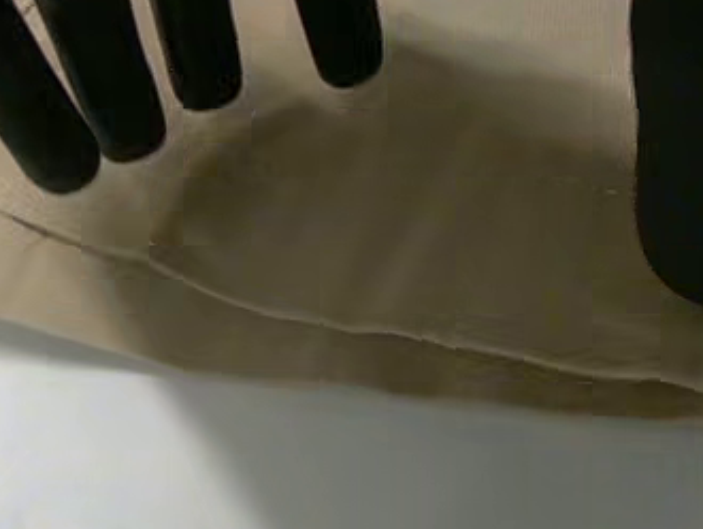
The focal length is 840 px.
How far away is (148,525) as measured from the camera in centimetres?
15.6

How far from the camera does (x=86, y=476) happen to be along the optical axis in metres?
0.17

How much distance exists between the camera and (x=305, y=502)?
5.78 inches

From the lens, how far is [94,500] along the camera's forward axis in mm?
163

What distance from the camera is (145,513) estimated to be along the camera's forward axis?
0.16 meters

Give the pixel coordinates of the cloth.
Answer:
(491, 216)

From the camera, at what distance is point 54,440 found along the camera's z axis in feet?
0.58

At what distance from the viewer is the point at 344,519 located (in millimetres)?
143

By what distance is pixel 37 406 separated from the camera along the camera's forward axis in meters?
0.18
